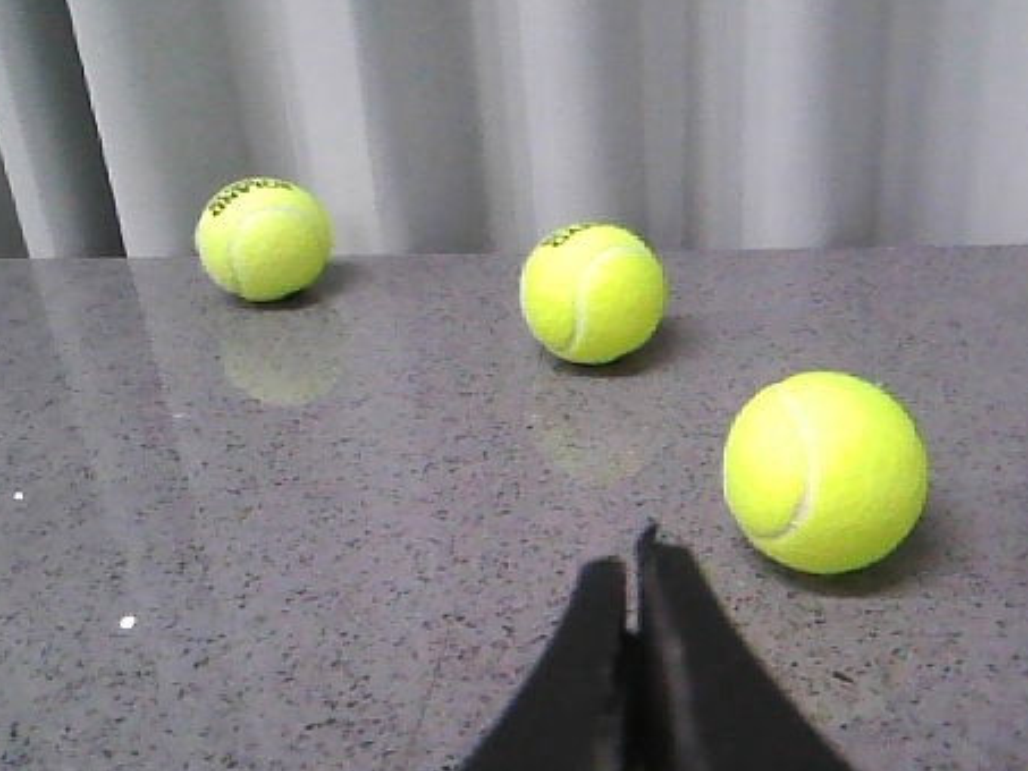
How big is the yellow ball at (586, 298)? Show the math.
True size ≈ 6.7 cm
Edges: (542, 342), (644, 241)
Size in pixels = √((644 - 542)² + (342 - 241)²) = 144 px
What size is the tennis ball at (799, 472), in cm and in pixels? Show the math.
True size ≈ 6.5 cm
Edges: (725, 472), (927, 472)
Size in pixels = 927 - 725 = 202 px
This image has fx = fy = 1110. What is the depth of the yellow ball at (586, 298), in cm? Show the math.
Distance = focal length × true size / size in pixels = 1110 × 6.7 / 144 = 51.6 cm
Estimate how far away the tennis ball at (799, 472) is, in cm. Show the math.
Distance = focal length × true size / size in pixels = 1110 × 6.5 / 202 = 35.7 cm
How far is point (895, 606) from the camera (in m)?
0.364
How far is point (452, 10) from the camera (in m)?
0.653
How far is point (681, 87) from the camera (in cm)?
66.6
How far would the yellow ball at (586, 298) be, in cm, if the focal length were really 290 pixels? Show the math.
Distance = focal length × true size / size in pixels = 290 × 6.7 / 144 = 13.5 cm
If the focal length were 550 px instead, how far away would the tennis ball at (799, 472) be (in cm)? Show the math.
Distance = focal length × true size / size in pixels = 550 × 6.5 / 202 = 17.7 cm
